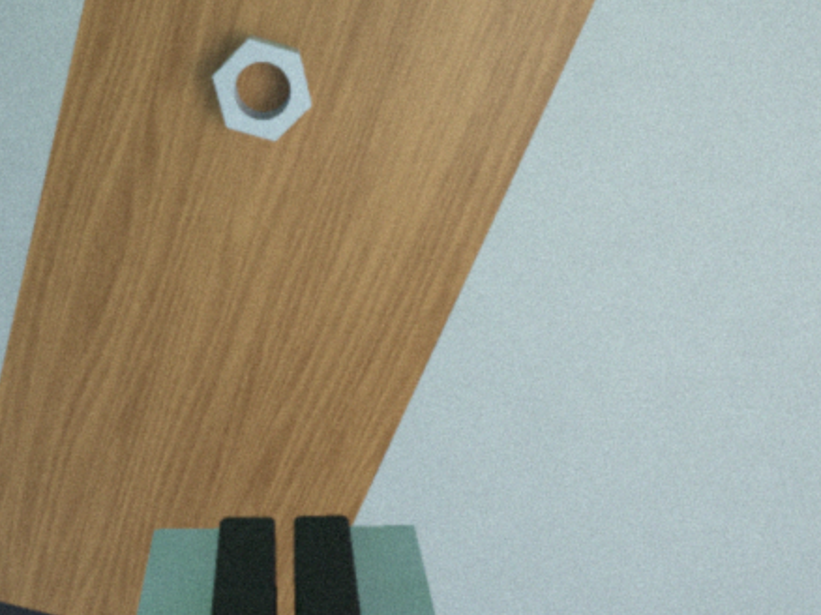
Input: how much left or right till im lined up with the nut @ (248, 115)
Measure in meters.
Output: I'd say 0.013 m left.
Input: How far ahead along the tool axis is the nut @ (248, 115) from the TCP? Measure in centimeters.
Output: About 28.3 cm.
